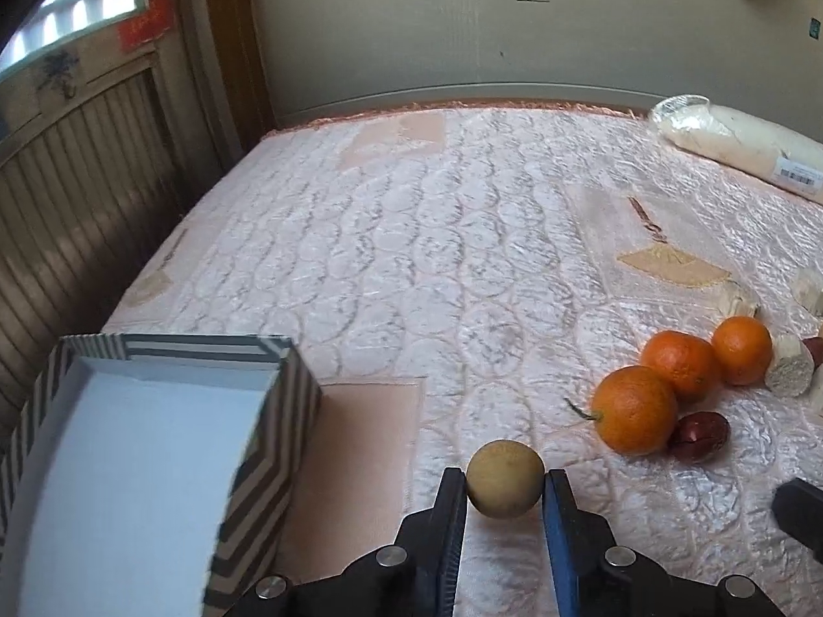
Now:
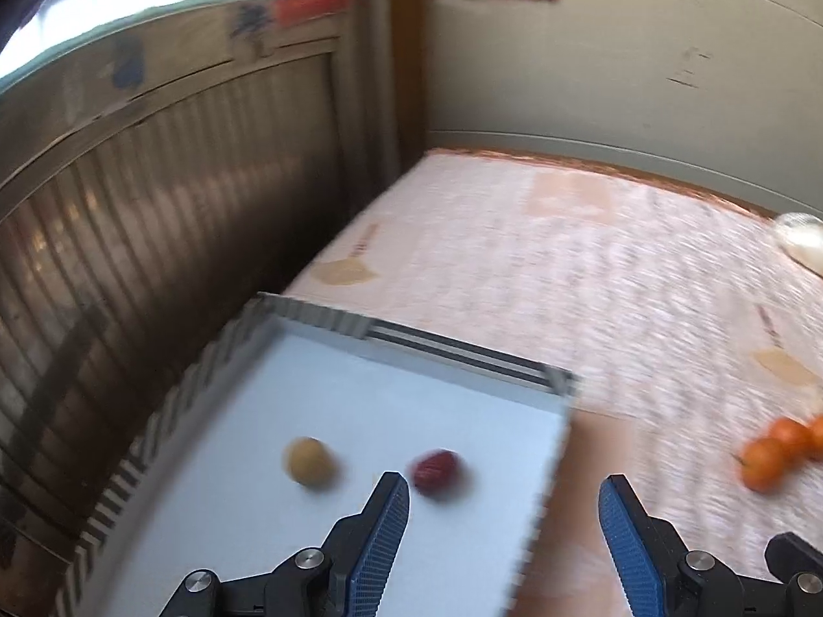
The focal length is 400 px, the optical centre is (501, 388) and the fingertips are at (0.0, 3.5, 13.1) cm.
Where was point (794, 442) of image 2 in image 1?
[688, 368]
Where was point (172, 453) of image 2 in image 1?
[21, 521]
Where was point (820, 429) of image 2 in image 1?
[734, 341]
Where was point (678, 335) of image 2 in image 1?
[503, 254]
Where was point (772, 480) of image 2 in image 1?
[657, 431]
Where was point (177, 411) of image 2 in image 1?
[12, 479]
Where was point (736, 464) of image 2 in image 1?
[587, 417]
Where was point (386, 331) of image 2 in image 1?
[136, 345]
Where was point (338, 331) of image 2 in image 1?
[112, 356]
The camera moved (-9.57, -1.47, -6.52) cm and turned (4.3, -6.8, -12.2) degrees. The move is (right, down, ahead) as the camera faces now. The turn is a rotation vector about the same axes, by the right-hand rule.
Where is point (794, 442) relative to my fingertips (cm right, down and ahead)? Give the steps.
Same point in image 1: (688, 368)
Lens distortion: too large to triangulate
Depth ≈ 19.8 cm
Right of the camera ≈ 18.2 cm
Down from the camera ≈ 3.4 cm
Offset = (right, down, depth) - fingertips = (18.2, 3.4, 19.8) - (0.0, 3.5, 13.1) = (18.2, -0.1, 6.7) cm
Between the fingers? no
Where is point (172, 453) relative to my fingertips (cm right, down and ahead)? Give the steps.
Same point in image 1: (21, 521)
Lens distortion: too large to triangulate
Depth ≈ 19.0 cm
Right of the camera ≈ -21.2 cm
Down from the camera ≈ 4.2 cm
Offset = (right, down, depth) - fingertips = (-21.2, 4.2, 19.0) - (0.0, 3.5, 13.1) = (-21.2, 0.7, 5.9) cm
Between the fingers? no
